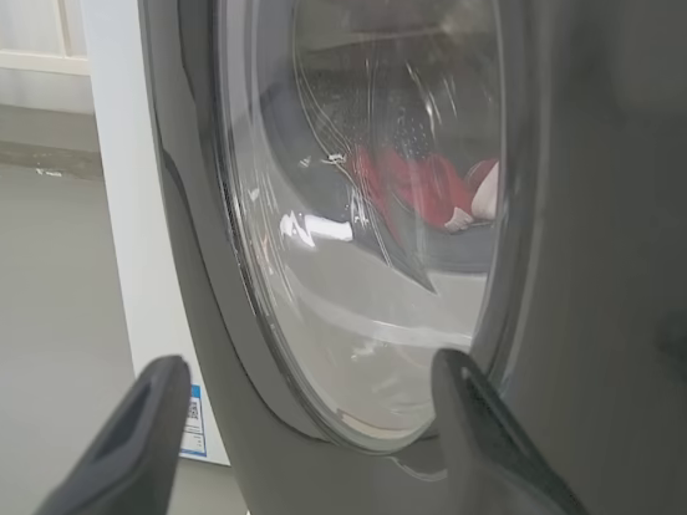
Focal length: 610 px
distance from camera to point (52, 411)? Answer: I'd say 67 centimetres.
What is the depth value of point (5, 93)? Answer: 124 centimetres.
Estimate the distance from the camera to point (21, 394). Answer: It's about 69 centimetres away.
Judging by depth only, is point (34, 163) nearer to the viewer than point (40, 336)? Reply YES or NO. Answer: NO
Estimate how far point (40, 336) lies from point (13, 56) in the physical scene. Answer: That's roughly 65 centimetres.
Please determine how far apart point (34, 163) and point (5, 93) are. Answer: Straight line: 20 centimetres.
